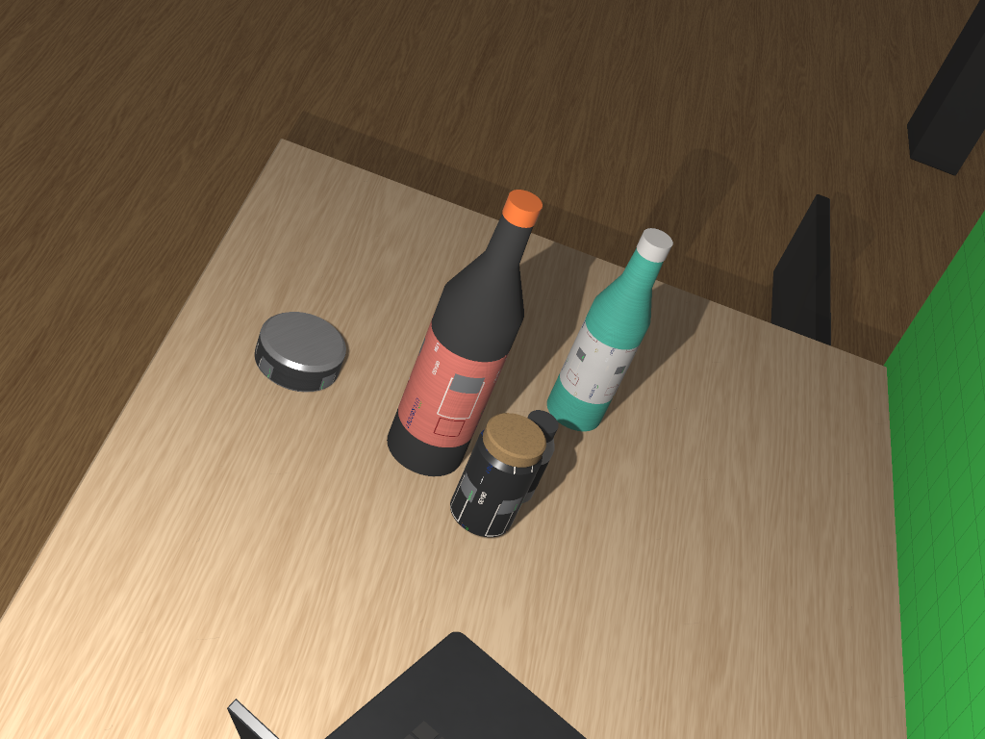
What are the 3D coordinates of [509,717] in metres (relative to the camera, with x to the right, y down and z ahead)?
(0.014, 0.284, 1.225)

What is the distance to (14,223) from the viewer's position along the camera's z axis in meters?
2.584

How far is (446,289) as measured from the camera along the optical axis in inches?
51.97

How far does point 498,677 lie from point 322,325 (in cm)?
41.2

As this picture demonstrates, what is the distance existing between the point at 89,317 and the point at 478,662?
141.9 centimetres

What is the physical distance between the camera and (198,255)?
267.6cm

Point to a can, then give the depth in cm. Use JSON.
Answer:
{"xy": [299, 351], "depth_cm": 143.7}

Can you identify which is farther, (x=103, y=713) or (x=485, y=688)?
(x=485, y=688)

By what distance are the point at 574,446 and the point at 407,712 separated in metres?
0.403

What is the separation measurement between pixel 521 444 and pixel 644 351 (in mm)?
386

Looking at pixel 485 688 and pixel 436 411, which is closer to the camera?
pixel 485 688

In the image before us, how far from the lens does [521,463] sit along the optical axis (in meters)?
1.317

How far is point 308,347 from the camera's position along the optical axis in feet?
4.740

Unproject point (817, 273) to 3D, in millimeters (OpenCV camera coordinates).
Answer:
(622, -183, 2874)

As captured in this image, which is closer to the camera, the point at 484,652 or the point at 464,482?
the point at 484,652

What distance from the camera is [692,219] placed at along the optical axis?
329.7 centimetres

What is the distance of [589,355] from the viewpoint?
1.478 metres

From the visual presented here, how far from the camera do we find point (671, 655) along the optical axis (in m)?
1.348
